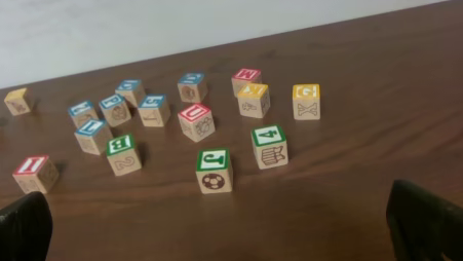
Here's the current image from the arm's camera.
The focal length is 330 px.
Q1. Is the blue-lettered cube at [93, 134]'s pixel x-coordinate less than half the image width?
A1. Yes

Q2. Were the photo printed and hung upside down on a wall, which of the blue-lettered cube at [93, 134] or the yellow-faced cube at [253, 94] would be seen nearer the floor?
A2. The yellow-faced cube

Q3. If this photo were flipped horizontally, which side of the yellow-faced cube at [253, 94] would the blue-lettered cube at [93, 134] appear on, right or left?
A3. Right

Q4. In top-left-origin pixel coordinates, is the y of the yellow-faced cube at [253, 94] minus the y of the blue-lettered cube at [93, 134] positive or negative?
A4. Negative

